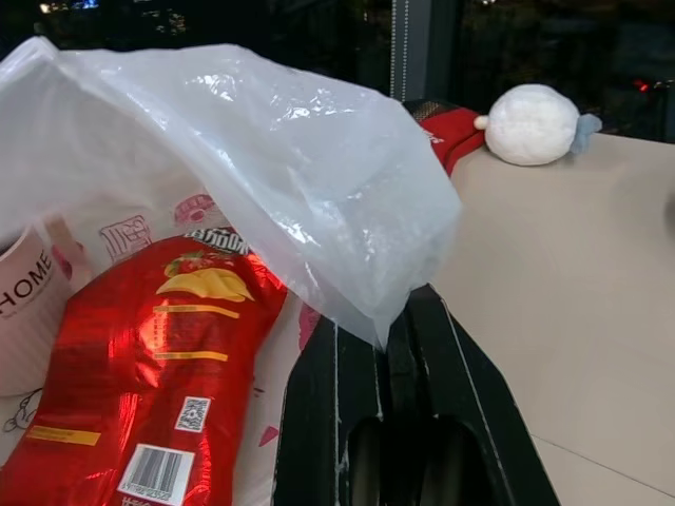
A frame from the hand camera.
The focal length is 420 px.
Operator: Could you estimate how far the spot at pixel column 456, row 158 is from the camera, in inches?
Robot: roughly 16.3 inches
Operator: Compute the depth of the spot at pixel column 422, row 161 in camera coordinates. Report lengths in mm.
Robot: roughly 88 millimeters
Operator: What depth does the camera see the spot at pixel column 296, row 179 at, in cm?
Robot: roughly 7.2 centimeters
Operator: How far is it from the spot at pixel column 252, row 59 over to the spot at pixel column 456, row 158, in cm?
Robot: roughly 35.1 centimeters
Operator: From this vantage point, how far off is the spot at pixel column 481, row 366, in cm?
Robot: roughly 6.5 centimeters
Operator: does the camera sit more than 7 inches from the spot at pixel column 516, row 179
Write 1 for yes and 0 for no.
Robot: 1
